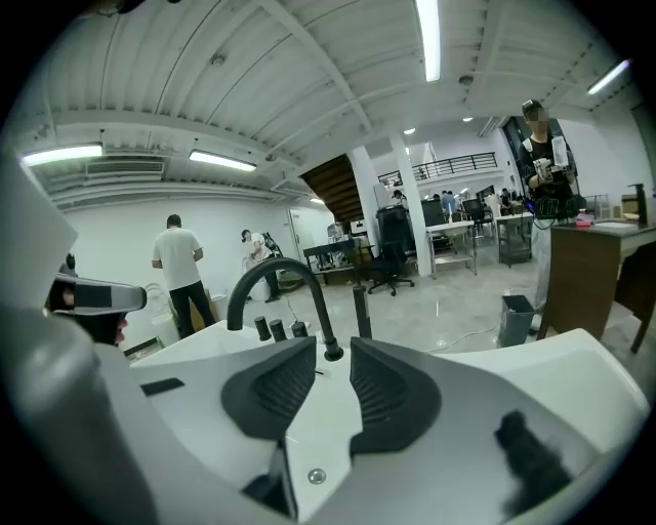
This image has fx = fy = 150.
**Question:** between the spot at pixel (198, 175) and the spot at pixel (229, 322) which is further from camera
**Answer:** The spot at pixel (198, 175).

**Question:** How much distance separates the camera from the spot at pixel (405, 213)? Roughly is fine.
**Answer:** 2.8m.

**Question:** what depth is the spot at pixel (412, 212) at
Roughly is fine.
**Answer:** 2.4m.

**Question:** The spot at pixel (230, 267) vs the spot at pixel (240, 293): is the first one farther from the camera? (Y/N)
**Answer:** Y.

